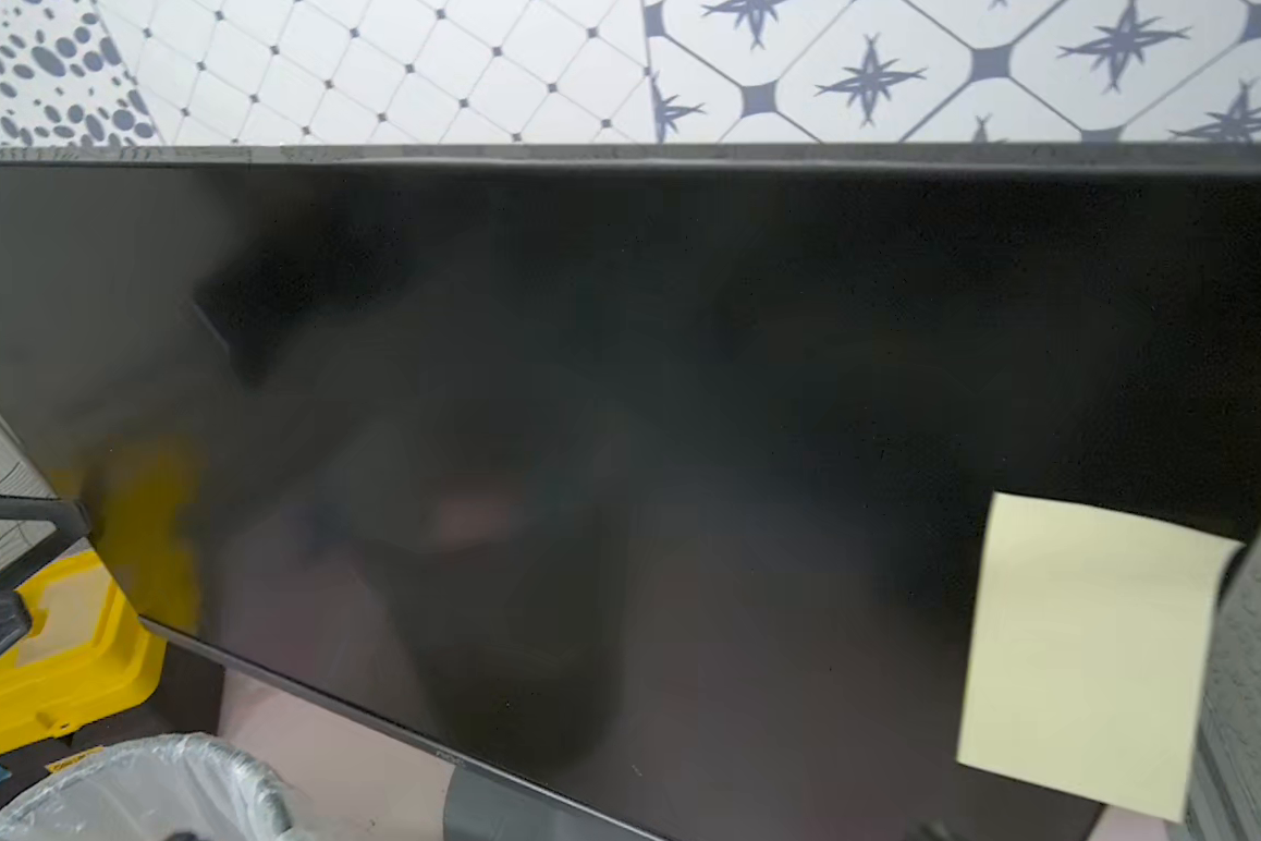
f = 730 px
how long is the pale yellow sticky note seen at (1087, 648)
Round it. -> 0.07 meters
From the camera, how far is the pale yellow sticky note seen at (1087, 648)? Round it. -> 0.20 meters
